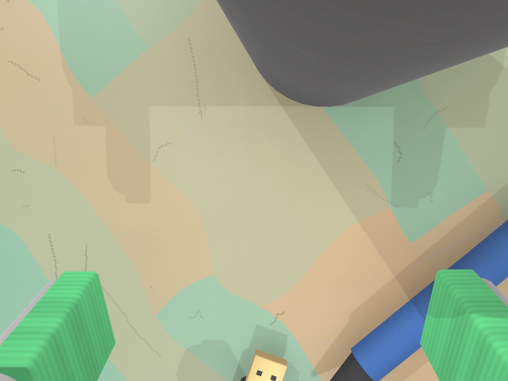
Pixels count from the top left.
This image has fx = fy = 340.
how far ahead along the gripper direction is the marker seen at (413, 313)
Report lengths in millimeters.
18
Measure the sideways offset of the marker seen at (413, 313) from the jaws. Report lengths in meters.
right: 0.049
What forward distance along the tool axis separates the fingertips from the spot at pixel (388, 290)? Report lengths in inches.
1.1
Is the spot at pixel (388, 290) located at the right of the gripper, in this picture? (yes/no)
yes
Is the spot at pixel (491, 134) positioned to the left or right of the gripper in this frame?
right
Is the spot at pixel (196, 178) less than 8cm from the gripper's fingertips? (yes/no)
yes
